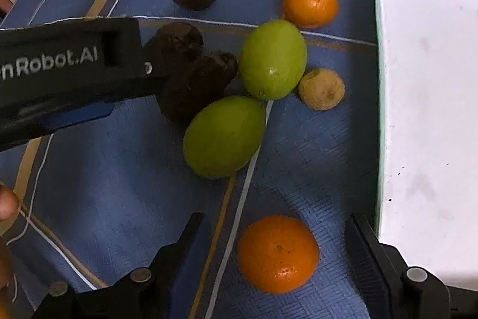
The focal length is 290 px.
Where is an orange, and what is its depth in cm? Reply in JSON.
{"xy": [277, 252], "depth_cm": 11.7}
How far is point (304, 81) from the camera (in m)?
0.16
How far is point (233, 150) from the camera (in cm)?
14.6
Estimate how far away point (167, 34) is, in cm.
18.1
